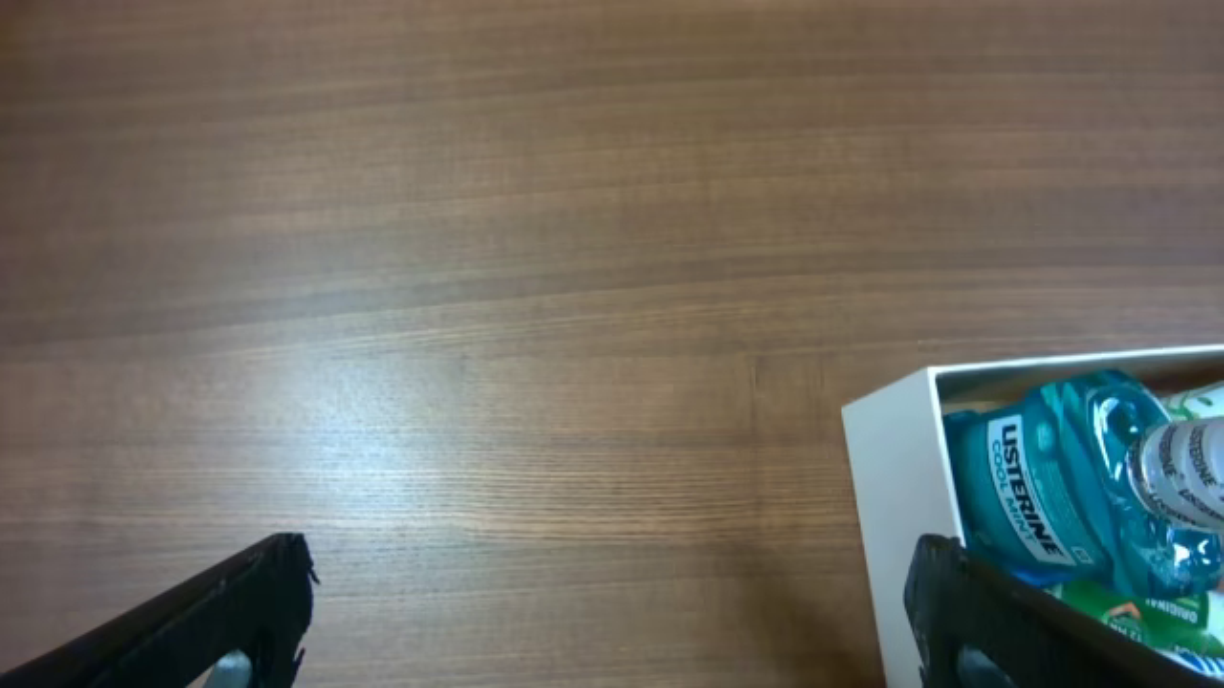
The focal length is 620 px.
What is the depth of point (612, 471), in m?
0.336
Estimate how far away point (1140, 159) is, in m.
0.378
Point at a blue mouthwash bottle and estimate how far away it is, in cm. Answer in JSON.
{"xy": [1091, 478], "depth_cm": 20.2}
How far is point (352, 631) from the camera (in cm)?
31.7
